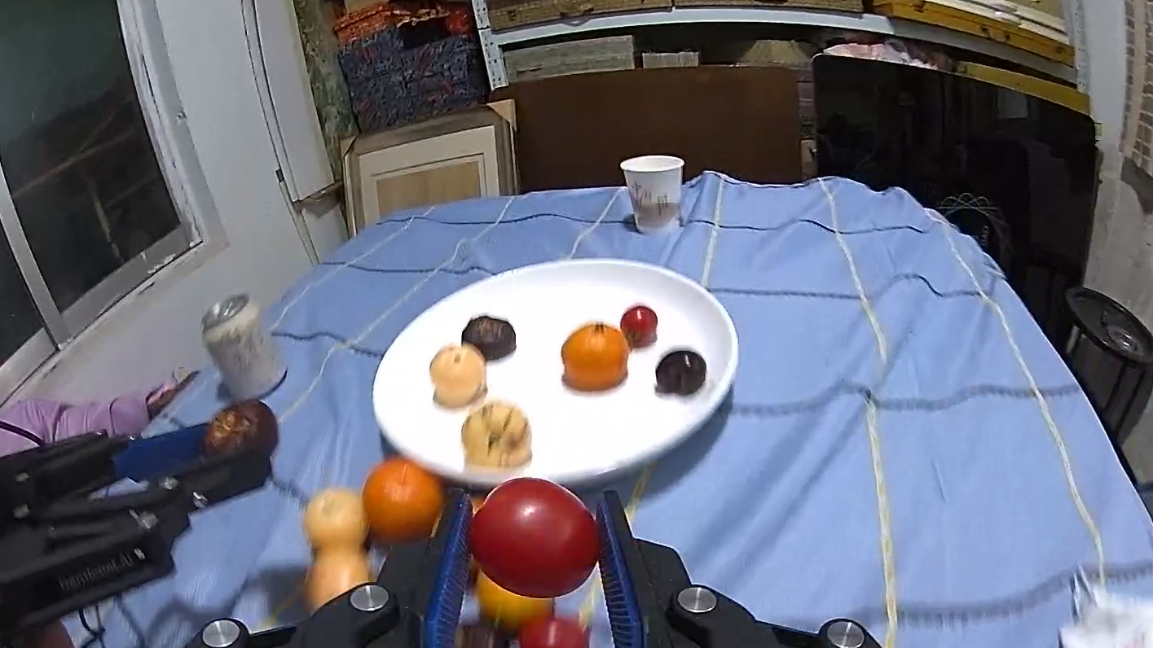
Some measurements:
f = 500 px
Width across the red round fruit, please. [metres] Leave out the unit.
0.030

